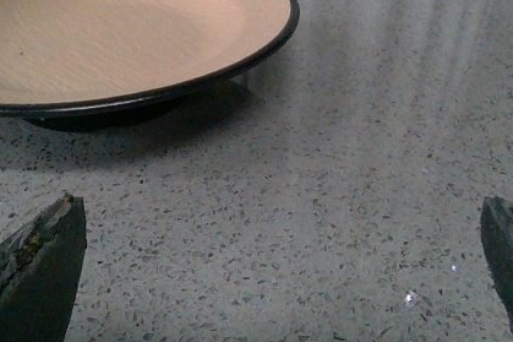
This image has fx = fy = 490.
Operator: I need to know whether the plate at (83, 31) is less than 110 millimeters from the hand's fingertips. Return JSON.
Robot: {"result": false}
